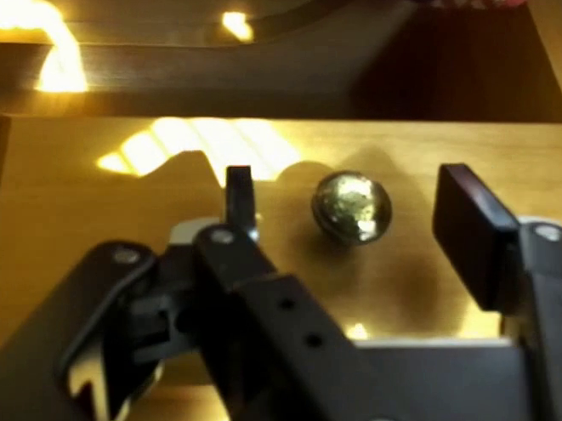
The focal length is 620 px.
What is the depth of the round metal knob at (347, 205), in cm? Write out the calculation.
Actual size ≈ 2.3 cm
Opposite edges: (315, 189), (388, 227)
Size in pixels = √((388 - 315)² + (227 - 189)²) = 82 px
Depth = focal length × actual size / size in pixels = 620 × 2.3 / 82 = 17.4 cm
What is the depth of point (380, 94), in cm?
45.4
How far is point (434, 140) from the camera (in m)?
0.207
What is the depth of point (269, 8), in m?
0.388
